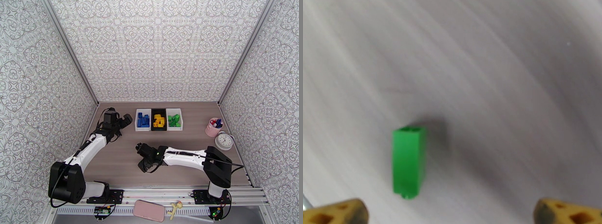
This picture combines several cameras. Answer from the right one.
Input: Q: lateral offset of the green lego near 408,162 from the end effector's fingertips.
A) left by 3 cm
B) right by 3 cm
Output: A) left by 3 cm
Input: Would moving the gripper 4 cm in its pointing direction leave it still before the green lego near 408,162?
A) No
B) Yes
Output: A) No
